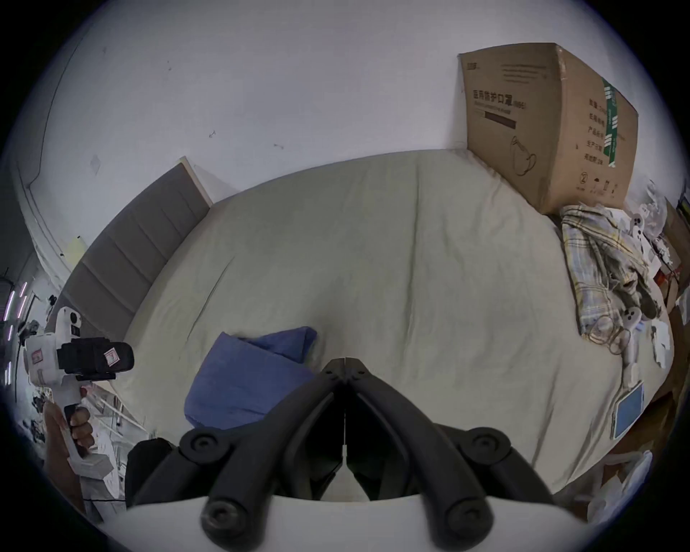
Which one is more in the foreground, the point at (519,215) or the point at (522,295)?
That's the point at (522,295).

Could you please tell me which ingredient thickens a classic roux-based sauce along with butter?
Flour.

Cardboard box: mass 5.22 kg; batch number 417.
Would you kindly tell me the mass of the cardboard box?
The cardboard box has a mass of 5.22 kg.

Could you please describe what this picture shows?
A wide-angle view from above a black gripper shows a bed with a pale sheet, a folded blue cloth, a cardboard box and a plaid garment, with a hand holding a white device at the left.

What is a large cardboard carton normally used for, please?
It is normally used for packing, storing or shipping goods.

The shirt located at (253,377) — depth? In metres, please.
The depth is 0.271 meters.

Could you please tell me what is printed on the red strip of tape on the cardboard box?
The tape is green, not red.

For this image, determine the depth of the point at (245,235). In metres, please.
About 0.616 meters.

